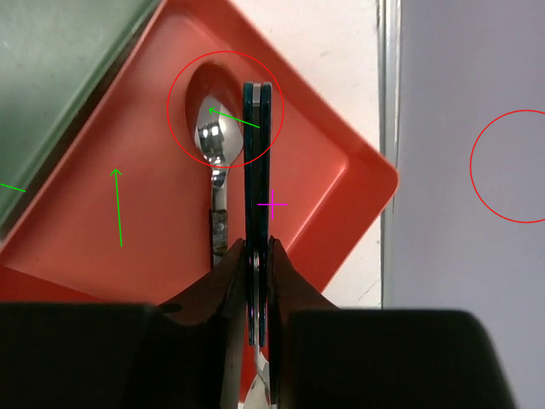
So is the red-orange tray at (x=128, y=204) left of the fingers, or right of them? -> left
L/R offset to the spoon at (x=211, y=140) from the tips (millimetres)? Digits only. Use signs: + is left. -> 33
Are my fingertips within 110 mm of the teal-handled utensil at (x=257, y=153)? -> yes
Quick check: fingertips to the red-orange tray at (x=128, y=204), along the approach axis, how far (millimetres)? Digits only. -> 60
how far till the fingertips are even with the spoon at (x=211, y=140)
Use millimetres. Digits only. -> 86
